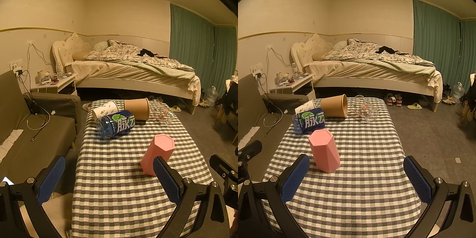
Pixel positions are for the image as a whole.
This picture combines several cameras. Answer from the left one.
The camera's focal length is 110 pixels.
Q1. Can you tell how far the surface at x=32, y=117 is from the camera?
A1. 73.9 cm.

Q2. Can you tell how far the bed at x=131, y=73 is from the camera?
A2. 134.8 cm.

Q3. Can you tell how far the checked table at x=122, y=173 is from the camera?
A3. 25.4 cm.

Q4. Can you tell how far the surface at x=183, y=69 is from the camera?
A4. 127.3 cm.

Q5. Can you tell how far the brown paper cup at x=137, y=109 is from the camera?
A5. 39.4 cm.

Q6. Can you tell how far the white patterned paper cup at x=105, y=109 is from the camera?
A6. 38.1 cm.

